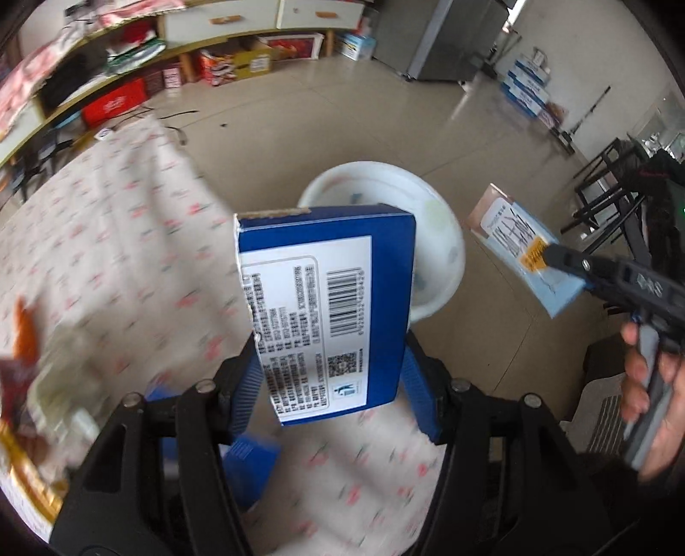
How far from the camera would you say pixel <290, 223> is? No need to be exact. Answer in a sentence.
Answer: Looking through the camera, pixel <290, 223> is about 8 cm away.
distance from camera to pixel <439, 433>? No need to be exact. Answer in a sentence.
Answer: In camera coordinates, pixel <439, 433> has a depth of 6 cm.
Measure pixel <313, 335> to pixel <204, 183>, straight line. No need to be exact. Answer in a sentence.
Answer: The estimated distance from pixel <204, 183> to pixel <313, 335> is 21 cm.
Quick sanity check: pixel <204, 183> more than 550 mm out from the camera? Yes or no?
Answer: No.
